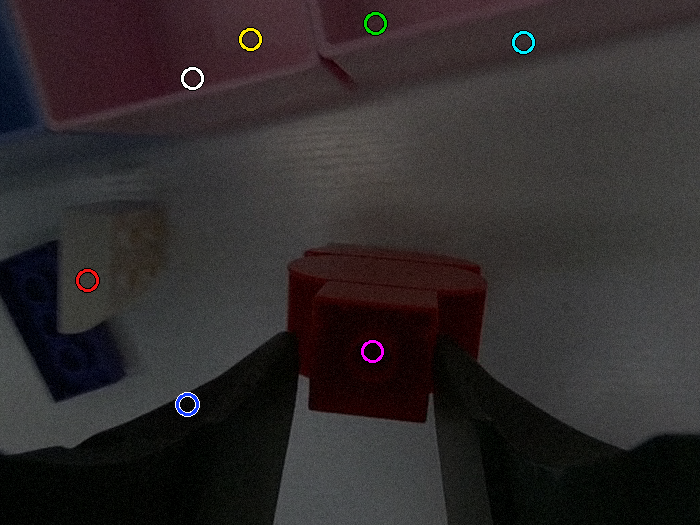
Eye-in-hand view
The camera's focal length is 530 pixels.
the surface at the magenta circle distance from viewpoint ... 14 centimetres
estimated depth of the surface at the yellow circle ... 20 centimetres
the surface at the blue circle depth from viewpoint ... 9 centimetres
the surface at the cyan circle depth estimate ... 17 centimetres
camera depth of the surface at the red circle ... 20 centimetres
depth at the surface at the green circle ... 19 centimetres
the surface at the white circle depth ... 20 centimetres
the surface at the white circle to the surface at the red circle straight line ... 8 centimetres
